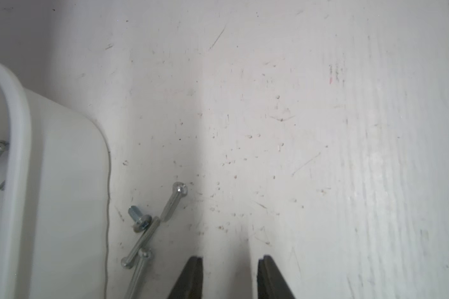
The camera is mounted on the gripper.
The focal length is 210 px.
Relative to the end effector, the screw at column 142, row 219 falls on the left.
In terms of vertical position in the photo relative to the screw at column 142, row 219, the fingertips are further down.
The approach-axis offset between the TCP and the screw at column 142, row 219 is 37 mm.
